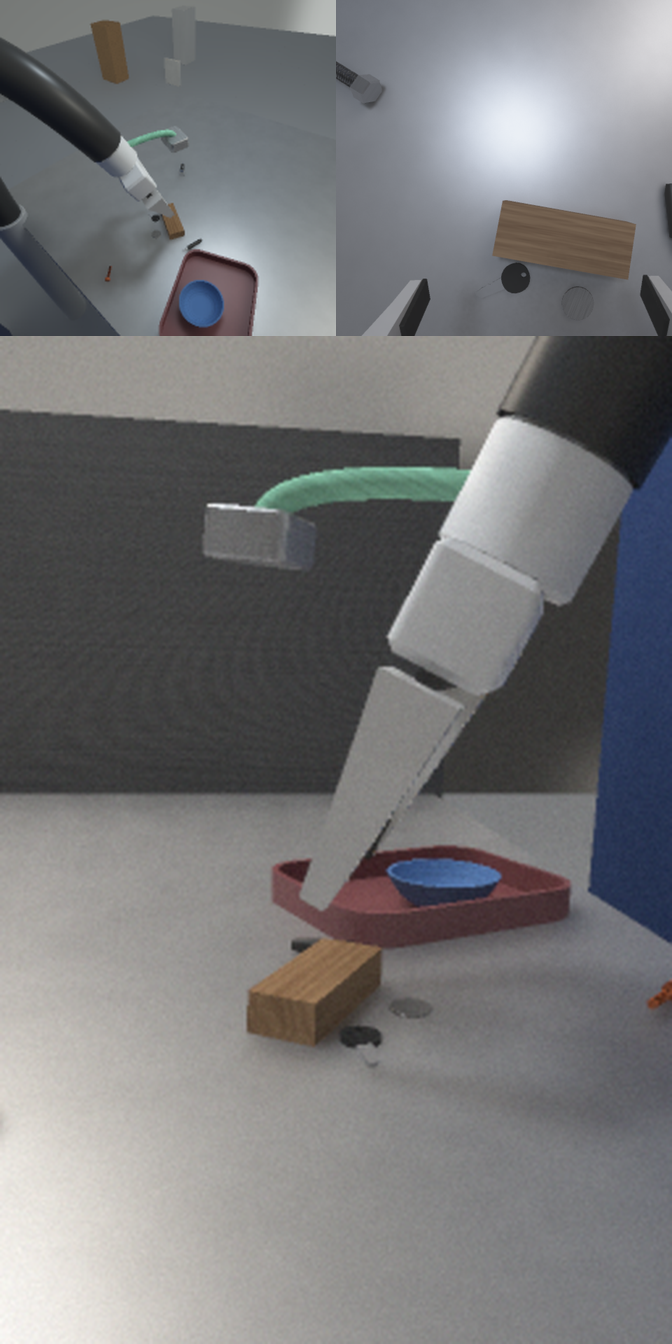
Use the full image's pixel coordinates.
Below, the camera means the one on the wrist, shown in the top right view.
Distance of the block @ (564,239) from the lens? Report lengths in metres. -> About 0.203 m.
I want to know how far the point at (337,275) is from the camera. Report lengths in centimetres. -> I'd say 24.4 cm.
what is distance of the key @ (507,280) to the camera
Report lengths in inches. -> Maybe 8.9 in.
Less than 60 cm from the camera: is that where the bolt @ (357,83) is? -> yep
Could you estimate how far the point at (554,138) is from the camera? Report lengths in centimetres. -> The point at (554,138) sits about 23.4 cm away.
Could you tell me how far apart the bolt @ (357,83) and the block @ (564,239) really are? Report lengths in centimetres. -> Straight line: 19.0 cm.
